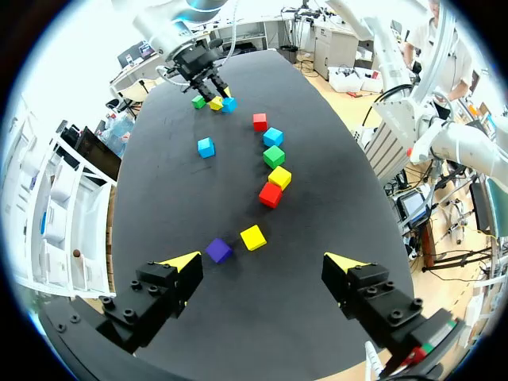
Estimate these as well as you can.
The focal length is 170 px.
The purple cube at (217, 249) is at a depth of 25 cm.
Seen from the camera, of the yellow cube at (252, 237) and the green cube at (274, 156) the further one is the green cube.
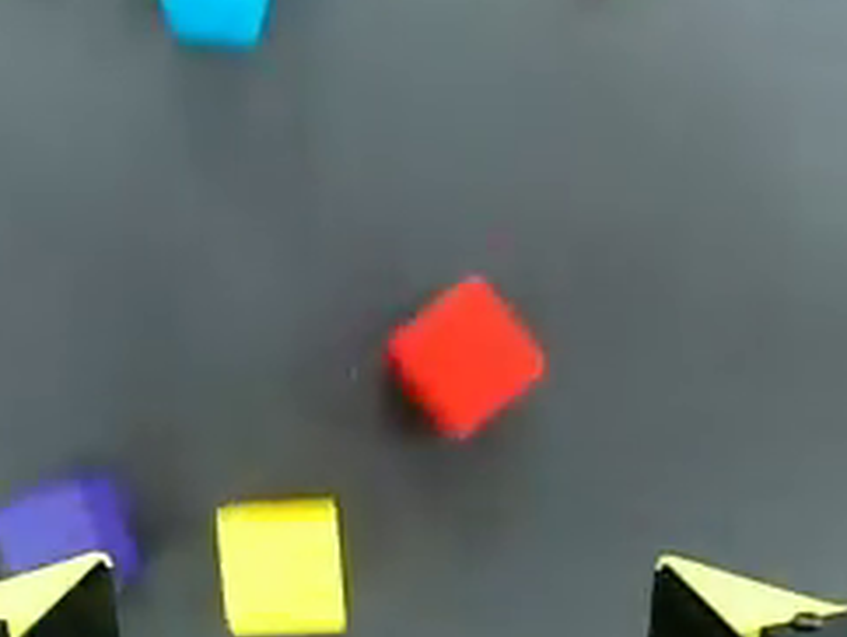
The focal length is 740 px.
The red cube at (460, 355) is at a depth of 20 cm.
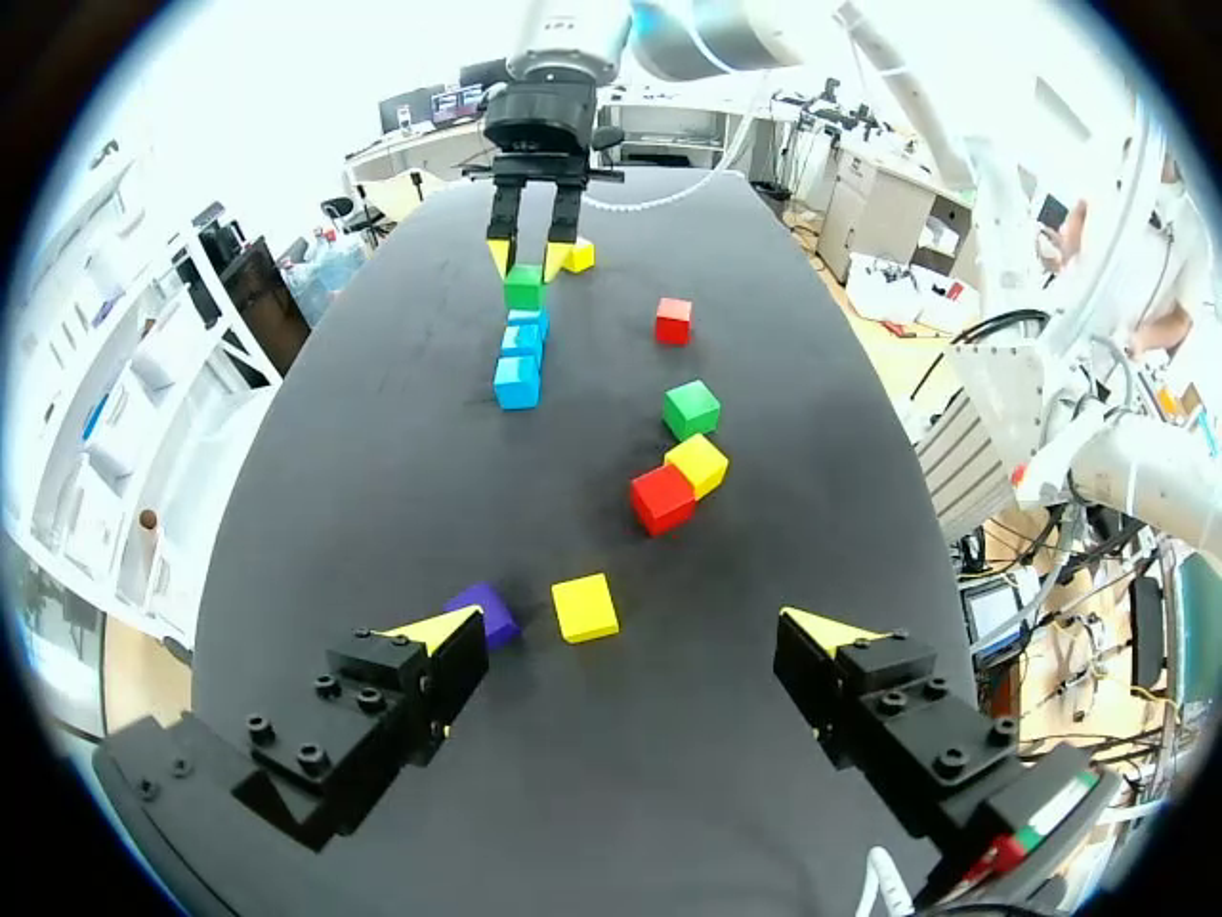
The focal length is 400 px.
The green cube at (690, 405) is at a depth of 28 cm.
